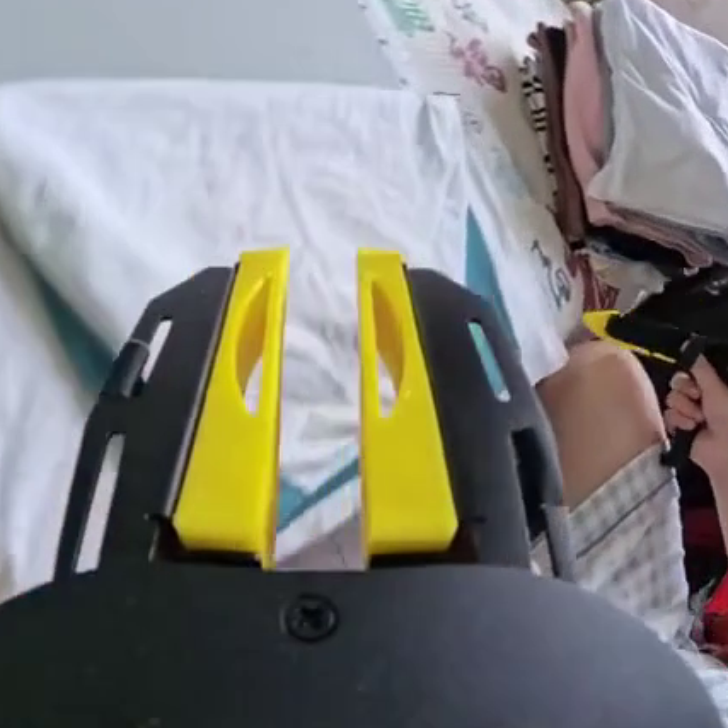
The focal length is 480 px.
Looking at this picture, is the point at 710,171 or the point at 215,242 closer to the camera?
the point at 215,242

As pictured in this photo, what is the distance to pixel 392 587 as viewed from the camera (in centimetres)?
5.8

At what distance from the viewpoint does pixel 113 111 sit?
0.275m

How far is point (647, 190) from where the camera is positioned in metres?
0.571

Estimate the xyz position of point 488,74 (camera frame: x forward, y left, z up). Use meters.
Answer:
(0.627, -0.202, 0.430)

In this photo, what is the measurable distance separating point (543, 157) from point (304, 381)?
550 millimetres

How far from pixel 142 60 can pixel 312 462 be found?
0.329m

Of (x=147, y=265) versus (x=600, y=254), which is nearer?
(x=147, y=265)

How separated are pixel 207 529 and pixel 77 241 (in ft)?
0.836

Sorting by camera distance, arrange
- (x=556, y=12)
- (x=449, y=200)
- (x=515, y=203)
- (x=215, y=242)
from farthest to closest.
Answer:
(x=556, y=12), (x=515, y=203), (x=449, y=200), (x=215, y=242)

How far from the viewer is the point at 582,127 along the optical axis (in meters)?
0.601

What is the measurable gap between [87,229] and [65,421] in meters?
0.118

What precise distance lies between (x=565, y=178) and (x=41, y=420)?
0.683 meters

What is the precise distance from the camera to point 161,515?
0.067 m

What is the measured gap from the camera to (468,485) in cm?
7.4

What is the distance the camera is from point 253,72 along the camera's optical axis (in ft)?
1.165

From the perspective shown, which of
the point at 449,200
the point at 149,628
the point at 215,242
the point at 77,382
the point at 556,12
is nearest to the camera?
the point at 149,628

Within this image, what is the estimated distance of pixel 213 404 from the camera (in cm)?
8.1

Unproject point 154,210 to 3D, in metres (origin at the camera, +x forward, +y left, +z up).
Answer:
(0.282, 0.138, 0.096)

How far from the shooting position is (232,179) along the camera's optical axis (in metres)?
0.320

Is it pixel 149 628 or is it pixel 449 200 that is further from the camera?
pixel 449 200

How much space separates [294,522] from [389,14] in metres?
0.611

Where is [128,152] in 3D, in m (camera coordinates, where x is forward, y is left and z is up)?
(0.277, 0.161, 0.138)
